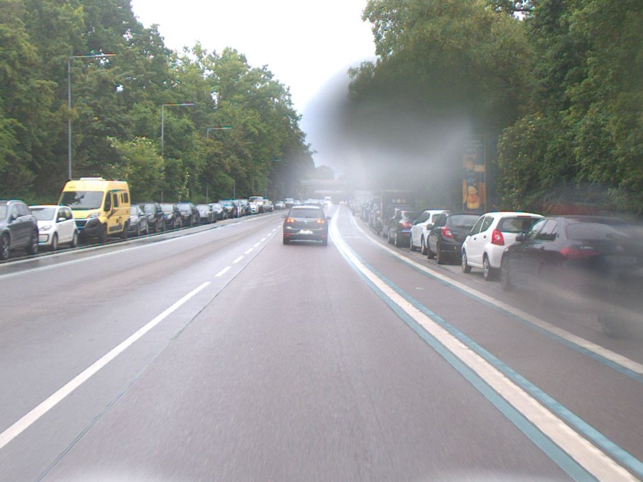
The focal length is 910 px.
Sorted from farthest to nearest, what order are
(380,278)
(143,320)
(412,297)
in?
(380,278)
(412,297)
(143,320)

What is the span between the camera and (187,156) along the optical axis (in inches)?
2737

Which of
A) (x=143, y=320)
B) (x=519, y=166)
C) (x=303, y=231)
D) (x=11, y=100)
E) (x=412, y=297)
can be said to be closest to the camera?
(x=143, y=320)

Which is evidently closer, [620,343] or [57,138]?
[620,343]

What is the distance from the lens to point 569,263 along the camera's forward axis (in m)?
14.3

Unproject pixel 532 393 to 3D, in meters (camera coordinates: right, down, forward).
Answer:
(1.77, 1.22, 7.74)

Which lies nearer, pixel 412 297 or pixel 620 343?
pixel 620 343

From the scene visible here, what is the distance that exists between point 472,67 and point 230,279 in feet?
86.4

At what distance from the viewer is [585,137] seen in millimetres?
29849

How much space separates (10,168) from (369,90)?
654 inches

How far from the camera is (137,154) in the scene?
59708mm

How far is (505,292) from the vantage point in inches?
678

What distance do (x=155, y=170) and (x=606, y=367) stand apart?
52155mm

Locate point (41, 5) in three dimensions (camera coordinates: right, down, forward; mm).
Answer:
(-13533, -10818, 43522)

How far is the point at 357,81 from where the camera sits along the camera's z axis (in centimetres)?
4311

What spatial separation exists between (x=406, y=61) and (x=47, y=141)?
1727cm

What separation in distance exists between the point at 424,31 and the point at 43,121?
673 inches

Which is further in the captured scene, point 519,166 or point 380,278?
point 519,166

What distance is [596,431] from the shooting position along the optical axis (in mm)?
6554

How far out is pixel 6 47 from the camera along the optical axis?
3709 centimetres

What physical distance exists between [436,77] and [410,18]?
2.87 meters

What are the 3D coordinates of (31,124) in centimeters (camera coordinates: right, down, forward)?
(-1203, -461, 3752)

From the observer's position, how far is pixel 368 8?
44284 millimetres
